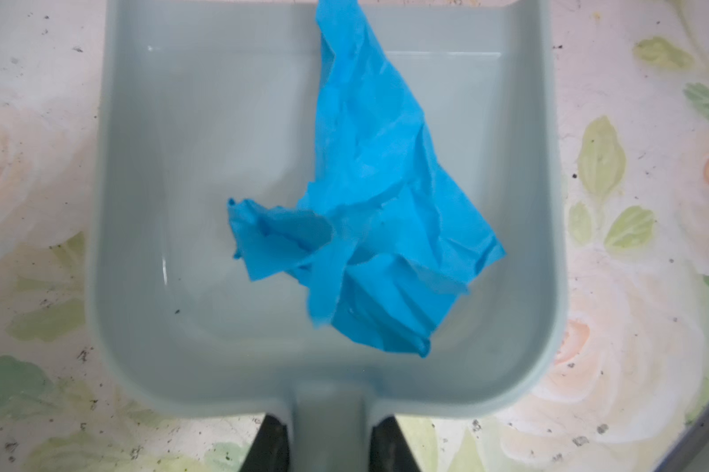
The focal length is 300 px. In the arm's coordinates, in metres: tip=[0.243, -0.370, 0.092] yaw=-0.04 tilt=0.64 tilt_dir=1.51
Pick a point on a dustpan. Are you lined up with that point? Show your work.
Dustpan: at (205, 46)
Where the gripper would land if lowered vertically: (324, 343)
Gap right in the picture ~ -0.039 m
Gap up in the picture ~ 0.103 m
Picture right, in the arm's axes = (cos(yaw), sin(yaw)) = (cos(-0.04), sin(-0.04)) = (0.999, -0.040)
Picture up, in the arm's axes = (-sin(yaw), cos(yaw)) = (0.040, 0.999)
Move = gap right * picture right + gap up * picture up = -0.039 * (0.999, -0.040) + 0.103 * (0.040, 0.999) = (-0.035, 0.104) m
Goal = tip + move = (0.243, -0.370) + (-0.035, 0.104) = (0.208, -0.266) m
Distance to move = sqrt((-0.035)**2 + 0.104**2) = 0.110 m
Lined up (within 0.02 m)? 0.110 >= 0.02, so no
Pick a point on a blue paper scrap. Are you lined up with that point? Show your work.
Blue paper scrap: at (380, 207)
Where the gripper would land if lowered vertically: (324, 343)
Gap right in the picture ~ 0.014 m
Gap up in the picture ~ 0.053 m
Picture right, in the arm's axes = (cos(yaw), sin(yaw)) = (cos(-0.04), sin(-0.04)) = (0.999, -0.040)
Picture up, in the arm's axes = (-sin(yaw), cos(yaw)) = (0.040, 0.999)
Move = gap right * picture right + gap up * picture up = 0.014 * (0.999, -0.040) + 0.053 * (0.040, 0.999) = (0.016, 0.052) m
Goal = tip + move = (0.243, -0.370) + (0.016, 0.052) = (0.259, -0.318) m
Distance to move = sqrt(0.016**2 + 0.052**2) = 0.054 m
Lined up (within 0.02 m)? 0.054 >= 0.02, so no
